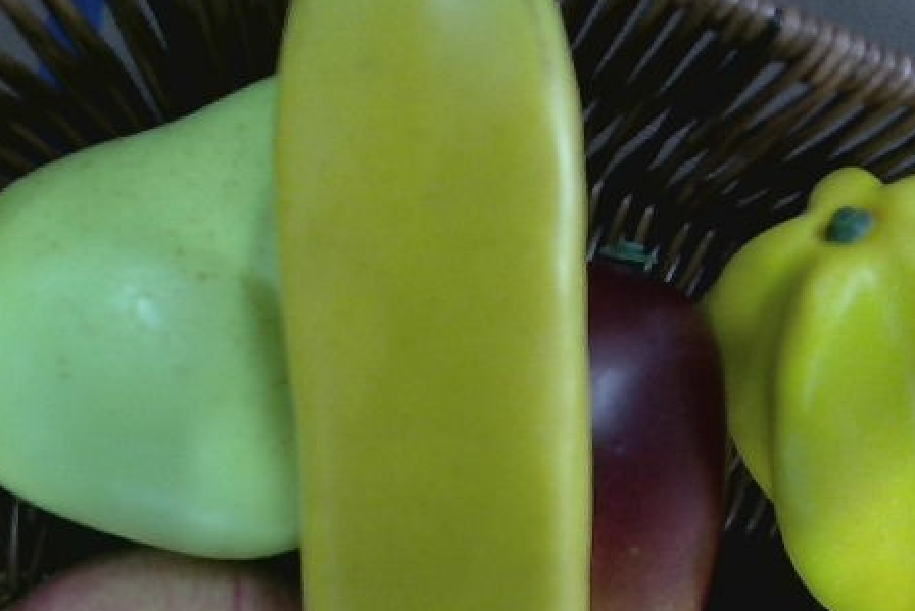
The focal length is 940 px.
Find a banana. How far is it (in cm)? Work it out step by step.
Position in the image: (431, 199)
Endpoints: (298, 435), (588, 430)
Size in the image = √((588 - 298)² + (435 - 430)²) = 290 px
Physical size ≈ 3.8 cm
Depth = focal length × physical size / size in the image = 940 × 3.8 / 290 = 12.3 cm
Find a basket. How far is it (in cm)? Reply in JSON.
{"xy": [726, 97], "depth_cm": 16.5}
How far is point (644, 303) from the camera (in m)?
0.161
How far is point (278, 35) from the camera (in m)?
0.163
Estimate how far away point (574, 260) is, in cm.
11.6
